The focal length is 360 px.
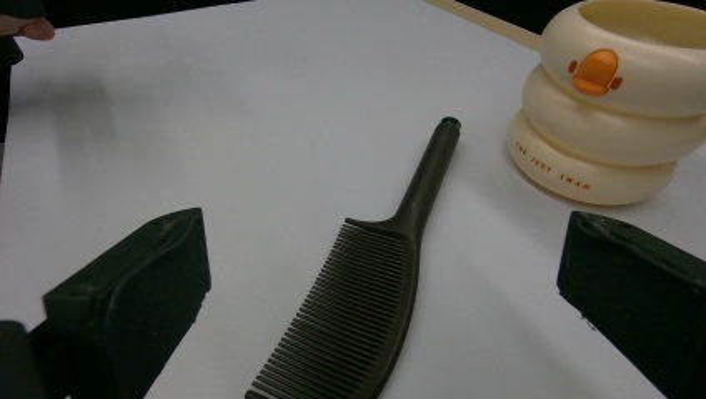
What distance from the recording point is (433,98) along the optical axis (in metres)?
0.327

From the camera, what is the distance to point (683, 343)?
2.44 inches

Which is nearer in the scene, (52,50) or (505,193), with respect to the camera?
(505,193)

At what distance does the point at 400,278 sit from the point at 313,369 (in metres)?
0.059

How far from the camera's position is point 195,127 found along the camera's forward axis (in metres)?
0.289

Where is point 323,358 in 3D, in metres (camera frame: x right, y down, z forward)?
(-0.012, 0.070, 0.157)

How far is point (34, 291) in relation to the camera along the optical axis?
0.599 feet

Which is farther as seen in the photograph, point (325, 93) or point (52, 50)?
point (52, 50)

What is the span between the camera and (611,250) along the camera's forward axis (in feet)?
0.244

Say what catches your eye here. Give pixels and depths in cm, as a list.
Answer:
- comb [367,306]: 17.2 cm
- cup [616,107]: 18.5 cm

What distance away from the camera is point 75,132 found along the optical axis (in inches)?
11.06

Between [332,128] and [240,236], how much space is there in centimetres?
12.2

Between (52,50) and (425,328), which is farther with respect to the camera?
(52,50)

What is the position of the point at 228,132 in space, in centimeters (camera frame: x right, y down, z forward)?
(-9.7, -5.3, 28.5)

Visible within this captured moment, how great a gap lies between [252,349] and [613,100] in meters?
0.216

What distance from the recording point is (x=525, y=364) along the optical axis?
0.532 ft

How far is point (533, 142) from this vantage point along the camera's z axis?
232 millimetres

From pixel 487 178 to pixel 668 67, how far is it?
11.0cm
